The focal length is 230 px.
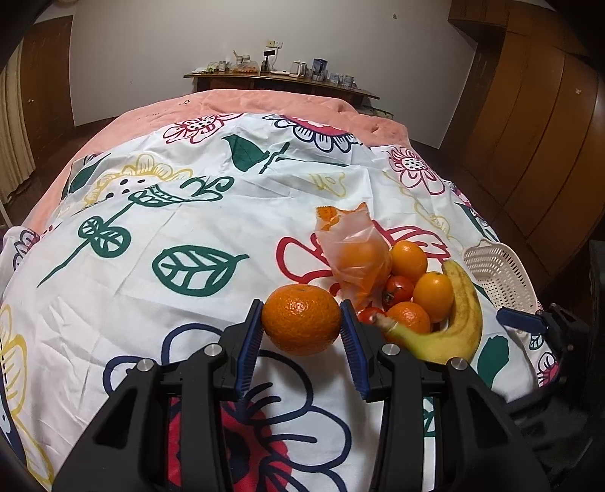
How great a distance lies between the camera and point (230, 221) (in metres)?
0.20

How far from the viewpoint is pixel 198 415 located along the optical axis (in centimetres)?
4.7

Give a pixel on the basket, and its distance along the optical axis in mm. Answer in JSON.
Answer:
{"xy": [498, 276], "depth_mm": 333}

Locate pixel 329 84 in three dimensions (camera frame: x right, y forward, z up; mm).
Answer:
(307, 1984, 1713)

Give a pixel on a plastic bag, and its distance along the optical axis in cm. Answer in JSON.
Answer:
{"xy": [351, 249], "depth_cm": 17.1}

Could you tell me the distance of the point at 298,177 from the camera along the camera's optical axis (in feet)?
0.92

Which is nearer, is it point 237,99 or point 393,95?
point 237,99

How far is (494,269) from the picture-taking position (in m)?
0.34

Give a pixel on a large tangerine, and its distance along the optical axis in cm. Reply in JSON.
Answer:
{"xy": [301, 320], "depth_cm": 10.2}

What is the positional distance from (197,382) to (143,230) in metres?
0.14

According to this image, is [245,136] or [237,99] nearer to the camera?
[245,136]

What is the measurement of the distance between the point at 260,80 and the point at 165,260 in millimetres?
2459

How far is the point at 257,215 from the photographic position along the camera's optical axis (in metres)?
0.23

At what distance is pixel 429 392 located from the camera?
0.06m

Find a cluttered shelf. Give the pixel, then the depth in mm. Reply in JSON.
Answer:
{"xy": [280, 77], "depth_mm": 1833}

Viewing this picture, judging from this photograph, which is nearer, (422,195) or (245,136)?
(245,136)

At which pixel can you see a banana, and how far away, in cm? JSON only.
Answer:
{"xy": [453, 325], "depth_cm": 14.0}

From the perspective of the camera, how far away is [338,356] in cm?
13.8

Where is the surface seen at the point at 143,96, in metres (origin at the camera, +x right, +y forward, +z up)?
(-2.023, 2.010, 1.962)

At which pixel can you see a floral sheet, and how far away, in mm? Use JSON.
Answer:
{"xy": [188, 235], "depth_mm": 163}

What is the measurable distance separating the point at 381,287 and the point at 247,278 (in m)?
0.11

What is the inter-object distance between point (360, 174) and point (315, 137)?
0.18 meters

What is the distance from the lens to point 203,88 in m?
2.04
